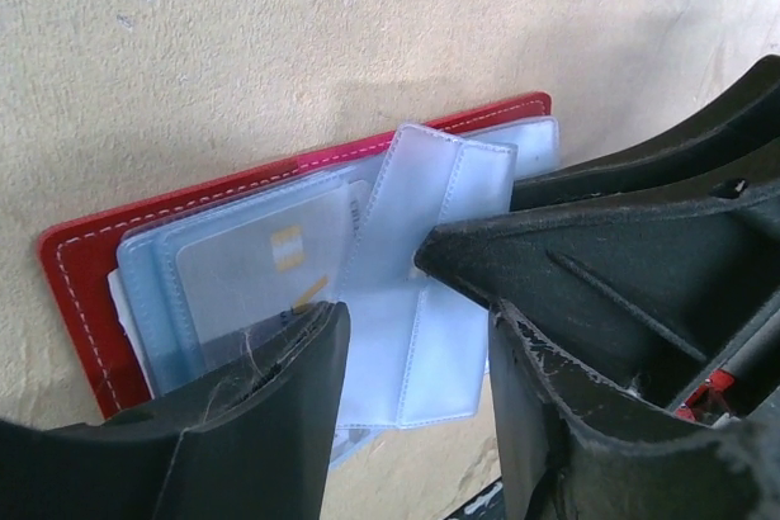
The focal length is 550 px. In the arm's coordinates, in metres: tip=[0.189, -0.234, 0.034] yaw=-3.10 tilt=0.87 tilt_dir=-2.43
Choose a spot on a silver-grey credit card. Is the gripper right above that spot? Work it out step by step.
Silver-grey credit card: at (265, 272)
Going straight down, the gripper lands at: (378, 292)
Offset right in the image: about -0.032 m
Offset up in the image: about 0.015 m
Image right, in the arm's axes = (cos(yaw), sin(yaw)) = (cos(-3.10), sin(-3.10)) = (-0.999, -0.042)
Image up, in the arm's axes = (-sin(yaw), cos(yaw)) = (0.042, -0.999)
Move = offset right * image right + offset up * image up = -0.032 * (-0.999, -0.042) + 0.015 * (0.042, -0.999) = (0.033, -0.014) m
Goal = tip + move = (0.189, -0.234) + (0.033, -0.014) = (0.222, -0.248) m
Distance to move = sqrt(0.033^2 + (-0.014)^2) = 0.036 m
Lined up (within 0.02 m)? 0.036 >= 0.02, so no
